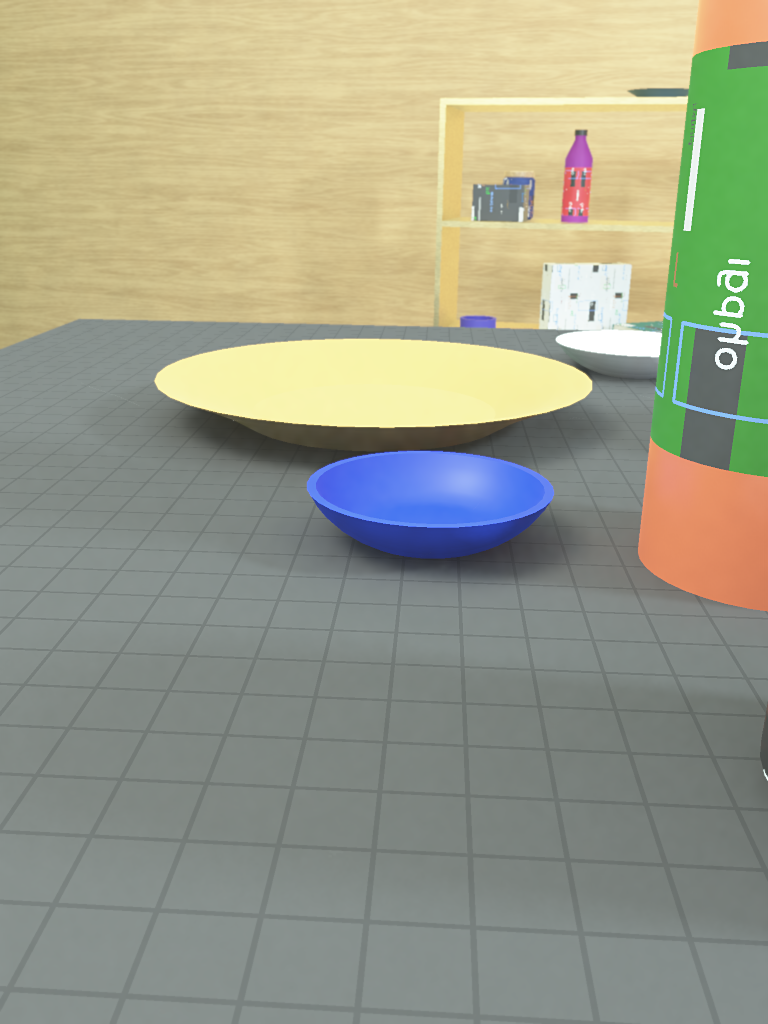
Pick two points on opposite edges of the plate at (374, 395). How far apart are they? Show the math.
Physical span ≈ 19.2 cm
Edges: (168, 395), (586, 395)
Span in the image = 586 - 168 = 418 px
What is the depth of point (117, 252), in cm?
323.9
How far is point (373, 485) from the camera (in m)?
0.35
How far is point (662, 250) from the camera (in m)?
2.81
